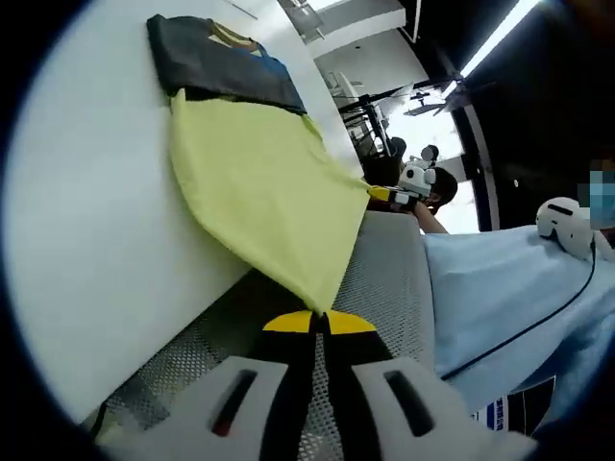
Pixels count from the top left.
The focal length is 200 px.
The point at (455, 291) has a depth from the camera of 20.0cm.
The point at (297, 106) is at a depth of 33.5cm.
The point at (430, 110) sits 124.6cm from the camera.
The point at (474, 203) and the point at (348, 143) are 495.5cm apart.
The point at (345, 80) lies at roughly 188.4cm from the camera.
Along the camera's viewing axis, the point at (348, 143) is 70.6cm out.
